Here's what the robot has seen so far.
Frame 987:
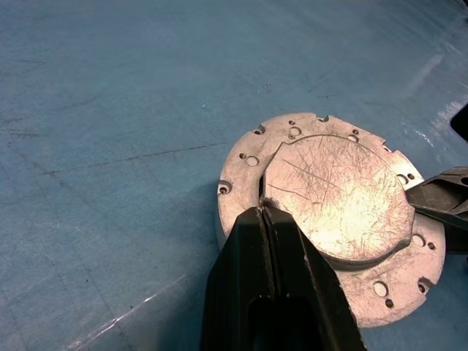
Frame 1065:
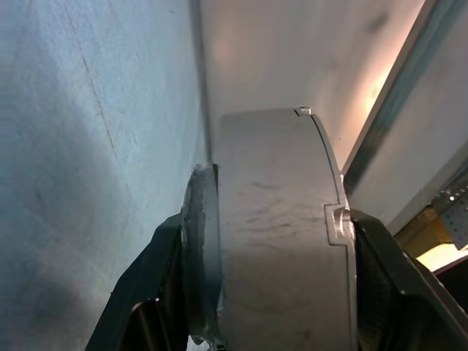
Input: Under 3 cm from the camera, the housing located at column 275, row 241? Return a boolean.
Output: false
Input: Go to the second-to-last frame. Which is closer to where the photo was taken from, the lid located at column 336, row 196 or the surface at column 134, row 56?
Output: The lid located at column 336, row 196.
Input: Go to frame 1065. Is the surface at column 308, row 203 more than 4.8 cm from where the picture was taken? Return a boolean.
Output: true
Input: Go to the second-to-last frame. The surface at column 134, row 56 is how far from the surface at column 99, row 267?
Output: Close to 15.0 cm.
